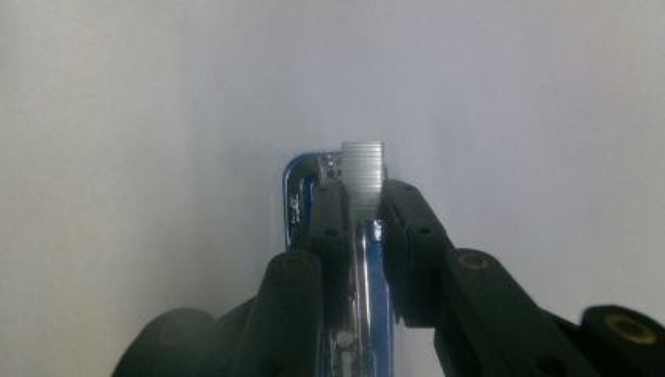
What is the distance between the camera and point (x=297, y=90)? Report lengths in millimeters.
199 mm
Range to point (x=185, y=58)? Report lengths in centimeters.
20.0 cm
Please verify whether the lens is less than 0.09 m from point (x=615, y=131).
No
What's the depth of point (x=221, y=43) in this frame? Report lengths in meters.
0.201 m
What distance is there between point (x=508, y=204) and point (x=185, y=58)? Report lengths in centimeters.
20.6 cm
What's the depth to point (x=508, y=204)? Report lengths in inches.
7.6 in
